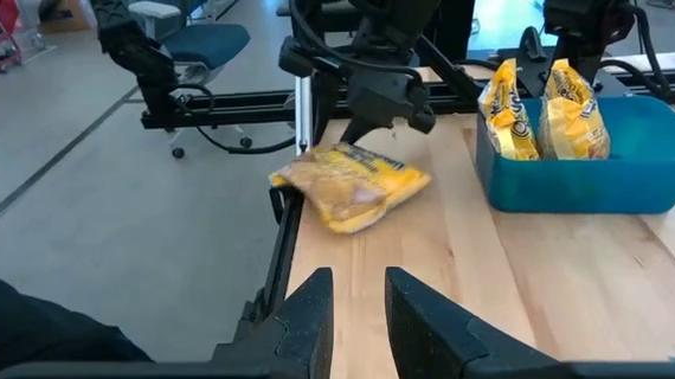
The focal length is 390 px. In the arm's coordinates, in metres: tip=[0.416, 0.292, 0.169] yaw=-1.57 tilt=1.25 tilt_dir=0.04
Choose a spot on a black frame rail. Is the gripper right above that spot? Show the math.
Black frame rail: pixel (288, 256)
Spot straight below the gripper: below the picture
Gap right in the picture ≈ -0.068 m
Gap up in the picture ≈ 0.188 m
Picture right, in the arm's axes = (cos(yaw), sin(yaw)) = (cos(-1.57), sin(-1.57)) = (0.001, -1.000)
Picture up, in the arm's axes = (-sin(yaw), cos(yaw)) = (1.000, 0.001)
Move = gap right × picture right + gap up × picture up = -0.068 × (0.001, -1.000) + 0.188 × (1.000, 0.001) = (0.188, 0.068) m
Target = tip + move = (0.416, 0.292) + (0.188, 0.068) = (0.604, 0.360) m
Distance to move = √(0.188² + 0.068²) = 0.200 m
Lined up (within 0.02 m)? 0.200 ≥ 0.02, so no
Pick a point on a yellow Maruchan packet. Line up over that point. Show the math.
Yellow Maruchan packet: pixel (353, 187)
Spot straight below the gripper: below the picture
Gap right in the picture ≈ 0.000 m
Gap up in the picture ≈ 0.253 m
Picture right, in the arm's axes = (cos(yaw), sin(yaw)) = (cos(-1.57), sin(-1.57)) = (0.001, -1.000)
Picture up, in the arm's axes = (-sin(yaw), cos(yaw)) = (1.000, 0.001)
Move = gap right × picture right + gap up × picture up = 0.000 × (0.001, -1.000) + 0.253 × (1.000, 0.001) = (0.253, 0.000) m
Target = tip + move = (0.416, 0.292) + (0.253, 0.000) = (0.669, 0.292) m
Distance to move = √(0.253² + 0.000²) = 0.253 m
Lined up before the move (within 0.02 m)? 0.253 ≥ 0.02, so no
